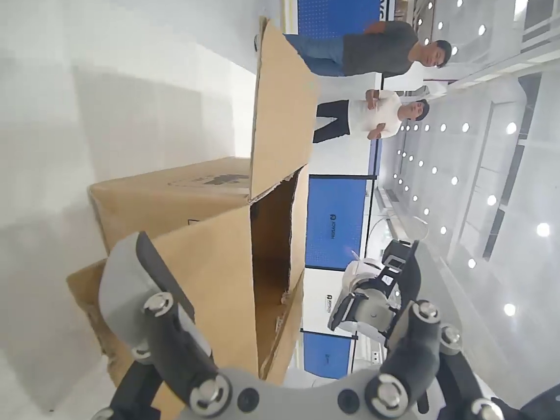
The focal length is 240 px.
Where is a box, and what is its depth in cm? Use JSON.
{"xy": [225, 224], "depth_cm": 16.4}
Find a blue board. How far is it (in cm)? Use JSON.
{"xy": [336, 3], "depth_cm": 231.4}
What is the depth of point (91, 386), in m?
0.22
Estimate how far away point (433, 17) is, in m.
4.67
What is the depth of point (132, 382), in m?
0.08
